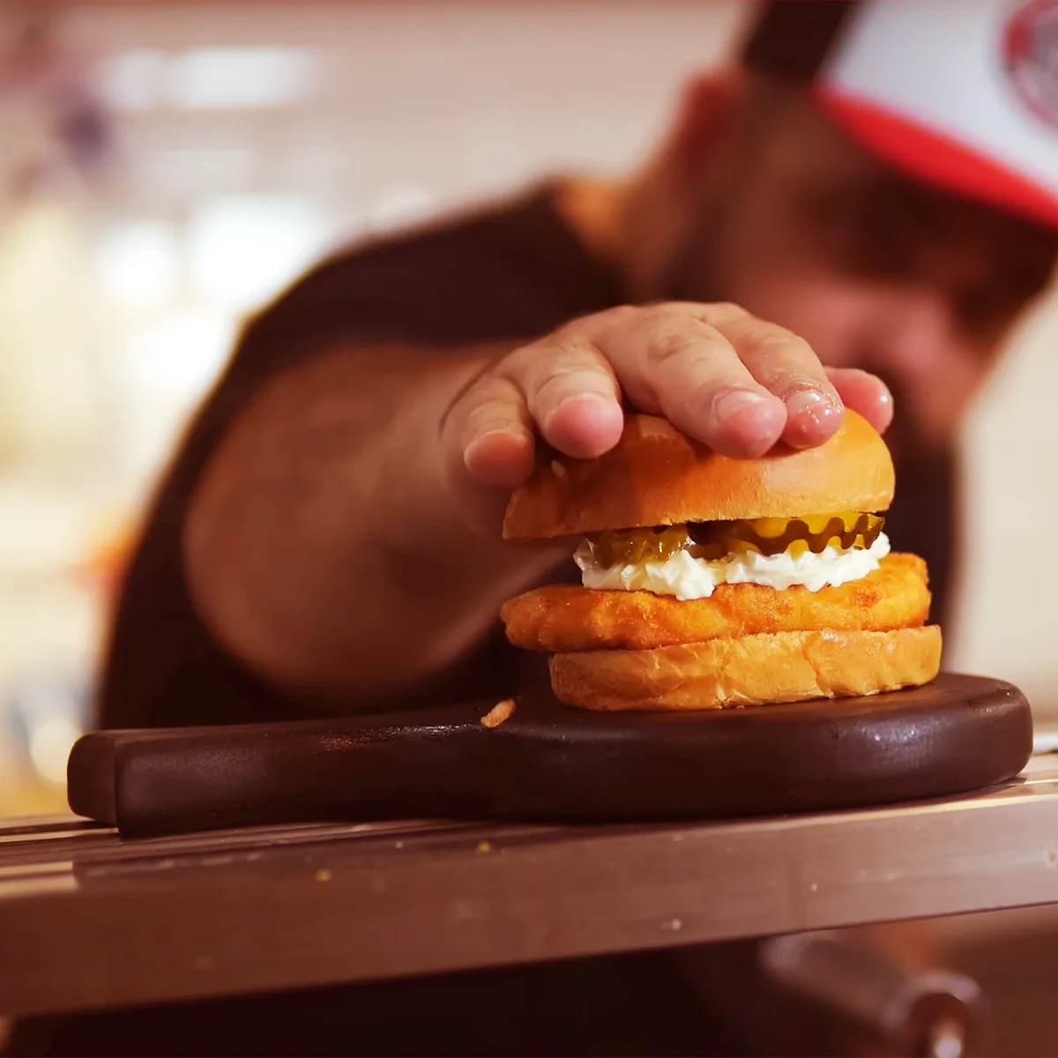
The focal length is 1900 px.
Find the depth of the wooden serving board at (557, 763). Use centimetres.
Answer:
Roughly 48 centimetres.
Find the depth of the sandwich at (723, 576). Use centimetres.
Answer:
Roughly 51 centimetres.
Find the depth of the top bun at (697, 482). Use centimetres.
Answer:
Roughly 49 centimetres.
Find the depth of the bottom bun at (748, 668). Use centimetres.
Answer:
Roughly 49 centimetres.
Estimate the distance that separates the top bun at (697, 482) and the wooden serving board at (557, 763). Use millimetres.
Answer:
Close to 81 millimetres.
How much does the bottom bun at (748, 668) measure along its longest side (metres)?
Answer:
0.10 metres, roughly.
